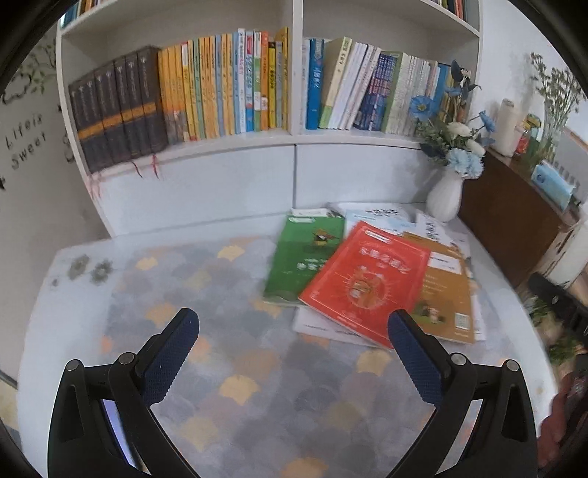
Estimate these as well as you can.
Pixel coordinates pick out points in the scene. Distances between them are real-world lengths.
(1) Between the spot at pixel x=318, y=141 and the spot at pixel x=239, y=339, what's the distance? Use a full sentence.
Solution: distance from the spot at pixel x=318, y=141 to the spot at pixel x=239, y=339 is roughly 38.9 cm
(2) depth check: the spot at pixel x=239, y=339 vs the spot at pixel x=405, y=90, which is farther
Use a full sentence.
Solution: As for the spot at pixel x=239, y=339 and the spot at pixel x=405, y=90, the farther away is the spot at pixel x=405, y=90.
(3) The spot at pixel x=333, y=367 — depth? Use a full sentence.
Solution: The distance between the lens and the spot at pixel x=333, y=367 is 27.2 cm.
